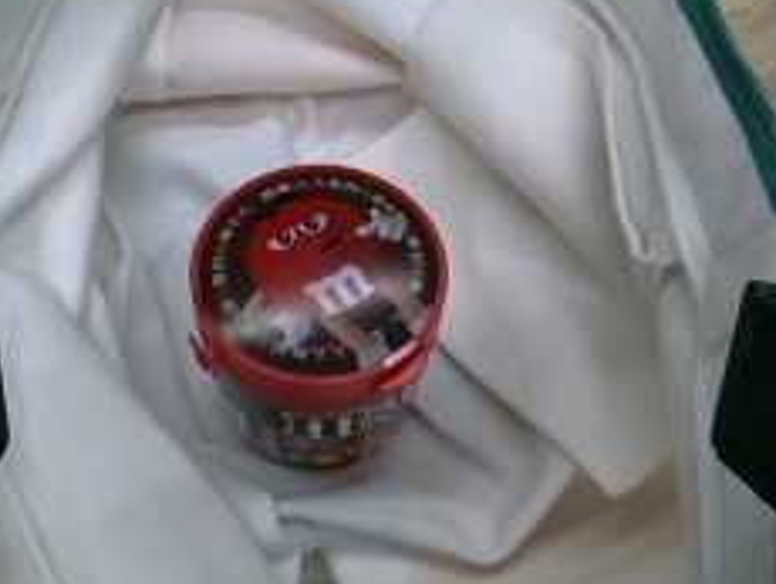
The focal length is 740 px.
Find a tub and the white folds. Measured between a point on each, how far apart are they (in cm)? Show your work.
Tub: at (359, 440), depth ≈ 20.1 cm
White folds: at (514, 312), depth ≈ 24.7 cm
Gap in the image plane ≈ 6.5 cm
Depth gap = 24.7 - 20.1 = 4.6 cm
Distance = √(gap in the image plane² + depth gap²) = √(6.5² + 4.6²) = 8.0 cm
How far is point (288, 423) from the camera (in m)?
0.190
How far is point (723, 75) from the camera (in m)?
0.194
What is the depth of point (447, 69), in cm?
25.0
